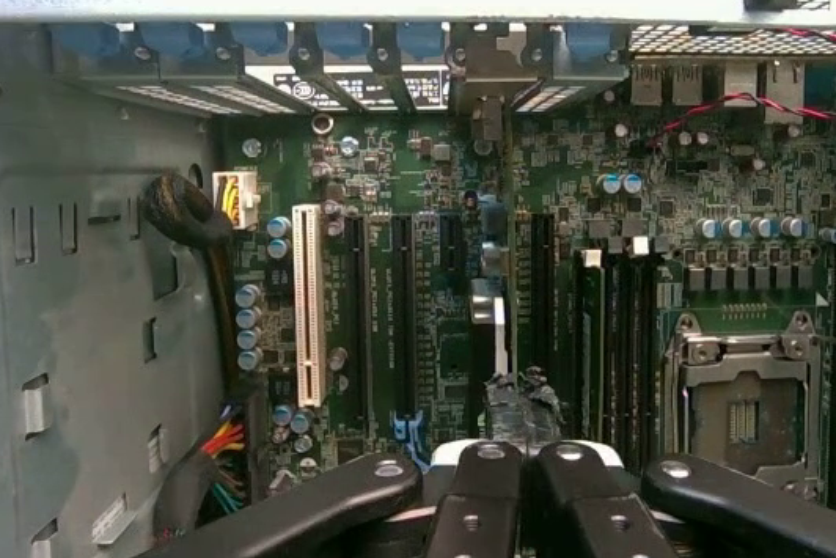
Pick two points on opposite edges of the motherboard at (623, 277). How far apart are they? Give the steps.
True size ≈ 27.4 cm
Edges: (236, 273), (835, 280)
Size in the image = √((835 − 236)² + (280 − 273)²) = 599 px
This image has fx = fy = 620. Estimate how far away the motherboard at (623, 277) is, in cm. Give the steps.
Distance from the camera = focal length × true size / size in the image = 620 × 27.4 / 599 = 28.4 cm
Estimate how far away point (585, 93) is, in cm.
20.0
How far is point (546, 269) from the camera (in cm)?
27.3
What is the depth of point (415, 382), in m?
0.28
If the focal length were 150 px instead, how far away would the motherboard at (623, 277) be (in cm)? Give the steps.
Distance from the camera = focal length × true size / size in the image = 150 × 27.4 / 599 = 6.9 cm
